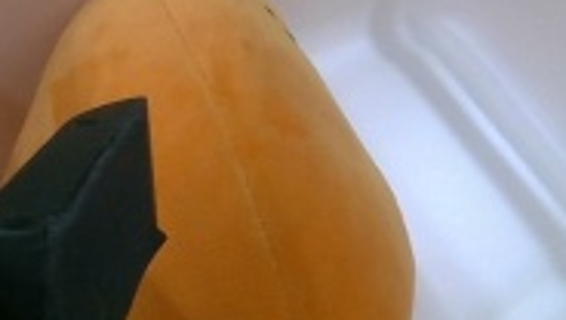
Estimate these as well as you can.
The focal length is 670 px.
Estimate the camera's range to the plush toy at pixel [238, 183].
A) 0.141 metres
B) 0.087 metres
A
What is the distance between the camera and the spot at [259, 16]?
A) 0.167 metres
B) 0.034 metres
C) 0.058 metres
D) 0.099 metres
A
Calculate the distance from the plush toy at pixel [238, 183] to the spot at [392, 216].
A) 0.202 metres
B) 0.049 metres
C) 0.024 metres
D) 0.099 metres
B
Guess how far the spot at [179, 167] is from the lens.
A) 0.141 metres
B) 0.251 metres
A
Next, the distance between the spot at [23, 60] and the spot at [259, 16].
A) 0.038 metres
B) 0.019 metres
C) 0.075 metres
C
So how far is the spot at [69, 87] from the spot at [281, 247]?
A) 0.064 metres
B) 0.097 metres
A
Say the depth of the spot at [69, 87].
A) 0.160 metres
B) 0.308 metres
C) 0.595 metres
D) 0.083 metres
A
